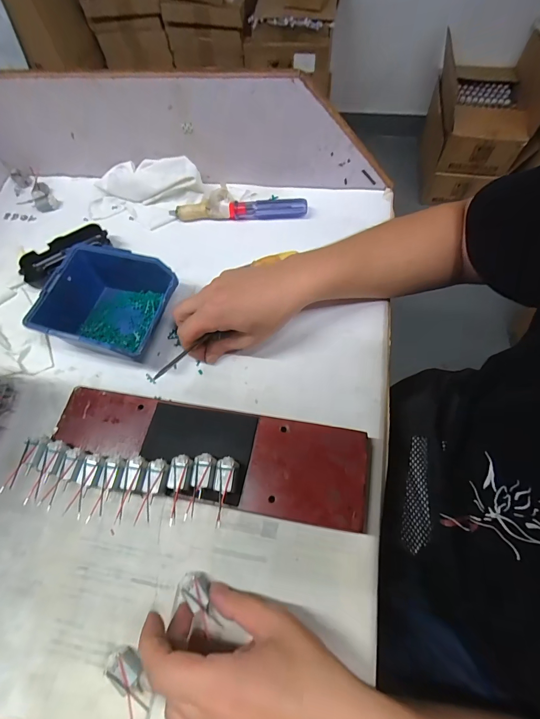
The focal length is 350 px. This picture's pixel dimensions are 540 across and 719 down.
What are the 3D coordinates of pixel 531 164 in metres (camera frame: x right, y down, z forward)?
(1.019, -0.759, 1.346)

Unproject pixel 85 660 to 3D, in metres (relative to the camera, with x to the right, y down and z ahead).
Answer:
(-0.146, 0.239, 0.274)

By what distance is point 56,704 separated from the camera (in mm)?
262

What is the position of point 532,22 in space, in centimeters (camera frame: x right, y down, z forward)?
(101.2, -129.7, 133.2)

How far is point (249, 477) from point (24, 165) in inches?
22.31

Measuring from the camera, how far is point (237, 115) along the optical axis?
415 mm

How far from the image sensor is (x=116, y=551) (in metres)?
0.306

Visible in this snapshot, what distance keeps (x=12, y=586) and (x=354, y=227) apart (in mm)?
538

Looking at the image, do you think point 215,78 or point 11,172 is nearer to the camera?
point 215,78

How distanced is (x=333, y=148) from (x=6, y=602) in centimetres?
57.3

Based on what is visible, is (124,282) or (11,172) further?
(11,172)

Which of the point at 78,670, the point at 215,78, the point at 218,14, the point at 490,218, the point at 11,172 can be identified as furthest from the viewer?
the point at 218,14

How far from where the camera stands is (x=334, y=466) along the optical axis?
0.300 m

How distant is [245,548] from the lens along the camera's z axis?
30.0 centimetres

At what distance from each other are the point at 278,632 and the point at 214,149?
0.520 meters

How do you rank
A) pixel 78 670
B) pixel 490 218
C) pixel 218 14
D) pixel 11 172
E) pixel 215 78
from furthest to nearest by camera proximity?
pixel 218 14 → pixel 11 172 → pixel 215 78 → pixel 490 218 → pixel 78 670

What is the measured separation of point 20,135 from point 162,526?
0.544m

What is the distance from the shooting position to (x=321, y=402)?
13.89 inches

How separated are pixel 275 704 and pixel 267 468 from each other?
0.146 metres

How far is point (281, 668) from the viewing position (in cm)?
21.4

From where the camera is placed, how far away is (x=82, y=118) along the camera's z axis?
1.475ft

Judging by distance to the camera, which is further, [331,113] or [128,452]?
[331,113]

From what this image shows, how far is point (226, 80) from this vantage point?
382 mm
